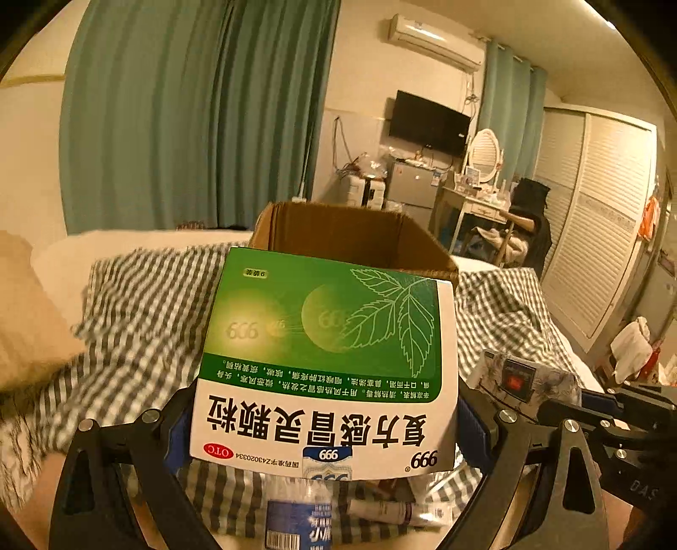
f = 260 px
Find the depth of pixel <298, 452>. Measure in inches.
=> 2.6 in
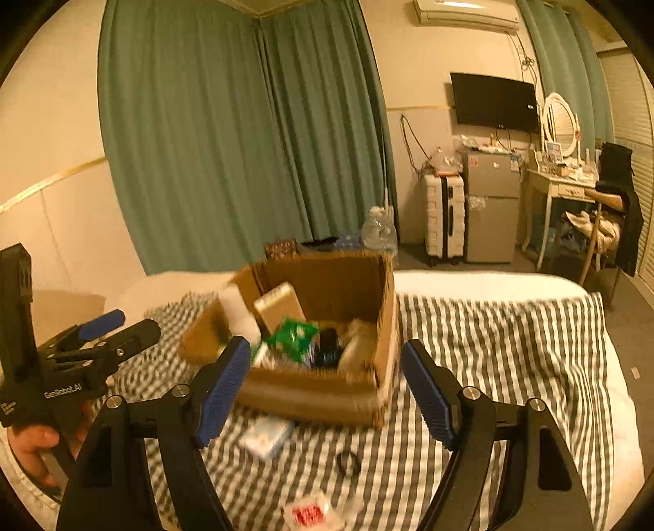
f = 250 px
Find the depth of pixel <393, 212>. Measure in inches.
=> 78.2 in
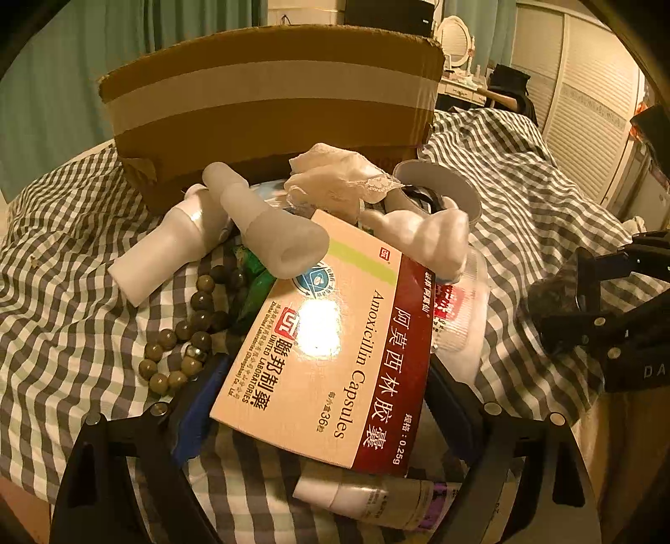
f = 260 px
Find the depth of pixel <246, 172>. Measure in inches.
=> 7.3 in
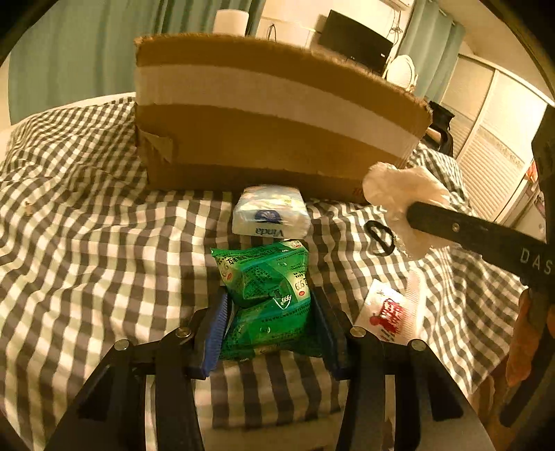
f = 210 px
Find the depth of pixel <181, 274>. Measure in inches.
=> 5.4 in
